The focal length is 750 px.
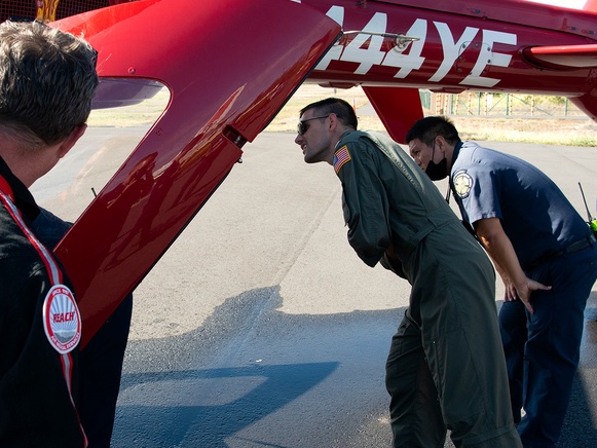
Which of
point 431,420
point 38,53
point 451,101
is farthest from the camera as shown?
point 451,101

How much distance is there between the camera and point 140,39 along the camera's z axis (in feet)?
7.96

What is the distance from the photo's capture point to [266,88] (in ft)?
7.95

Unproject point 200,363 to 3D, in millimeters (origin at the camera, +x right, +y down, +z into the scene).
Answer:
(-633, 902, 4782)

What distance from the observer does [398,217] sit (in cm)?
293

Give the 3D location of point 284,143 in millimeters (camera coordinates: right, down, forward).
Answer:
(-405, -2153, 20152)

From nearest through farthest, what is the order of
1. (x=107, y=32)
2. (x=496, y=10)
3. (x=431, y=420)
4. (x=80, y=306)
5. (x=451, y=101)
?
1. (x=80, y=306)
2. (x=107, y=32)
3. (x=431, y=420)
4. (x=496, y=10)
5. (x=451, y=101)

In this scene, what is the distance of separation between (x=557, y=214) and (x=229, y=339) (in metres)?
2.50

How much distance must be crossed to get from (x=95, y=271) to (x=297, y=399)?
7.96 feet

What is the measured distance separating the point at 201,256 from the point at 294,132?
15686mm

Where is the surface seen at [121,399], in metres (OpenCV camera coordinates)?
(-1.01, 1.00, 4.18)

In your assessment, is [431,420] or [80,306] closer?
[80,306]

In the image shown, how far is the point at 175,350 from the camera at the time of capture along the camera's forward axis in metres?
4.99

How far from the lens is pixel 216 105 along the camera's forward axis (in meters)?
2.33

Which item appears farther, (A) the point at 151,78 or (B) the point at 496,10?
(B) the point at 496,10

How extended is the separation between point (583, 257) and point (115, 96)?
2341 millimetres

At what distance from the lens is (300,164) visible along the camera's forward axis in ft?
50.9

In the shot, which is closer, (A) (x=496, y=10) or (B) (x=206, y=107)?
(B) (x=206, y=107)

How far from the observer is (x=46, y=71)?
3.99 ft

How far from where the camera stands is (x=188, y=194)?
2.27m

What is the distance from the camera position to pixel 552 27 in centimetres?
481

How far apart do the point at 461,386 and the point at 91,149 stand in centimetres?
155

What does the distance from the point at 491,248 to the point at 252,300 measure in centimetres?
312
